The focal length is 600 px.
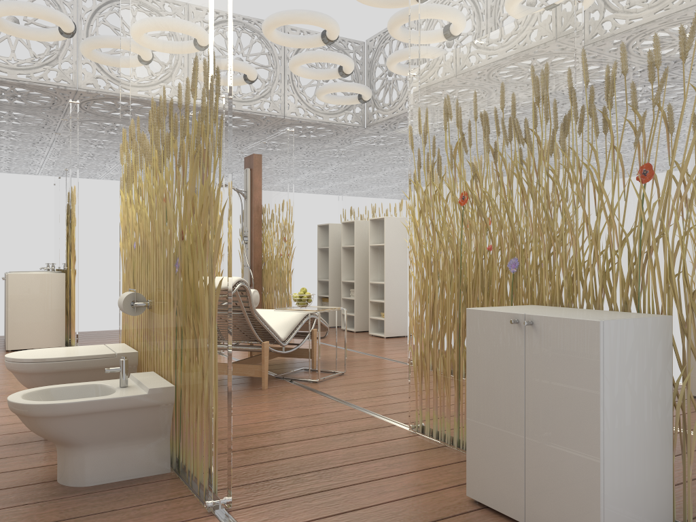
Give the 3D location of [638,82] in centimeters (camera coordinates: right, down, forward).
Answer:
(100, -61, 208)

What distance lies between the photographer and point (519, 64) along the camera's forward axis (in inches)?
100

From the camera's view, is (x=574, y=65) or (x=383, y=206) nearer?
(x=574, y=65)

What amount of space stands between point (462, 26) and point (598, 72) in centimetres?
86

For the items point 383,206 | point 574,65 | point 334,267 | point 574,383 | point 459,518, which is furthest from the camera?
point 334,267

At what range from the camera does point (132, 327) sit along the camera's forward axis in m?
3.36

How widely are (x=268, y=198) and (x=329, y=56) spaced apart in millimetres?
2433

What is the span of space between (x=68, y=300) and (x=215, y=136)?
187 inches

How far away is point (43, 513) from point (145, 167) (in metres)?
1.66

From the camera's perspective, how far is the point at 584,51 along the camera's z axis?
7.43 ft

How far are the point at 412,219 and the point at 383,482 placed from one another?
4.44 ft

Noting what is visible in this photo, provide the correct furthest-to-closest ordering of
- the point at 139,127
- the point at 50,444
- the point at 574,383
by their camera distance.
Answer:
the point at 139,127, the point at 50,444, the point at 574,383

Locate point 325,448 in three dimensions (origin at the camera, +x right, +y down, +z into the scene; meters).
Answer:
(-0.11, 0.91, 2.93)

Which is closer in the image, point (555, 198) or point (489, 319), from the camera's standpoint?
point (489, 319)

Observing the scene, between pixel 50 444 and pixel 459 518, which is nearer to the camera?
pixel 459 518

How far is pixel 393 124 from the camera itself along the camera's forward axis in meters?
8.15

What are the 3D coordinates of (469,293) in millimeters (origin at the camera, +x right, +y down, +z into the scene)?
(566, 151, 2813)

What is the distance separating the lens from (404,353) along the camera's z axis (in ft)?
20.0

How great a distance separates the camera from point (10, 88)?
6490 millimetres

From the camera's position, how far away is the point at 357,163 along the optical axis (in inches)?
335

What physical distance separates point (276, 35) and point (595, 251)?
4.30 m

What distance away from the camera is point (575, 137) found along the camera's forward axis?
7.55 ft

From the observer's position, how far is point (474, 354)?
2.25 metres
